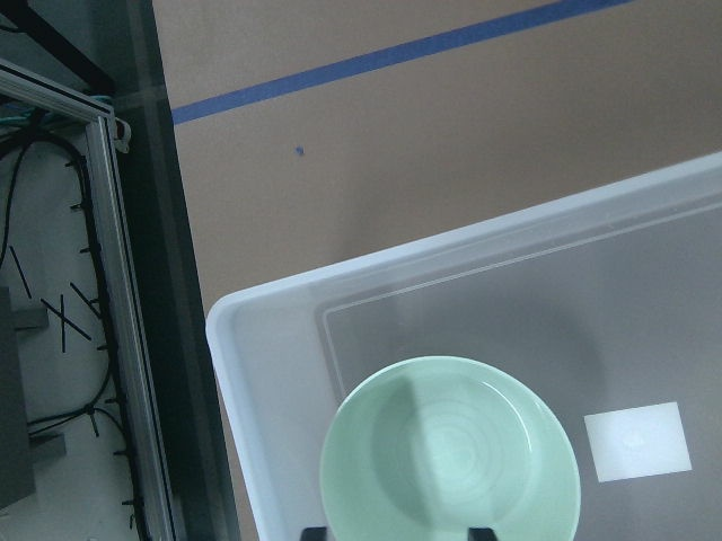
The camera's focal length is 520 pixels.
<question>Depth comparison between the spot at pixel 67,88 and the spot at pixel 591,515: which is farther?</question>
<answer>the spot at pixel 67,88</answer>
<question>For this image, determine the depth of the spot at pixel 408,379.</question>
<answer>287 mm</answer>
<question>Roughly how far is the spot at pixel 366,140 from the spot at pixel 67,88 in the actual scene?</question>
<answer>1043 mm</answer>
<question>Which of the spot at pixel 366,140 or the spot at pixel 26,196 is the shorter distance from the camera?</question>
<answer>the spot at pixel 366,140</answer>
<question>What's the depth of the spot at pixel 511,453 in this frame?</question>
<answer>278 mm</answer>
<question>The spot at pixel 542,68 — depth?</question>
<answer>278 mm</answer>
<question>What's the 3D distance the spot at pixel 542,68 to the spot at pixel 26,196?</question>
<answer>1271 mm</answer>
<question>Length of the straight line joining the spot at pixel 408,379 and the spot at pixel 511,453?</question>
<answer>66 mm</answer>
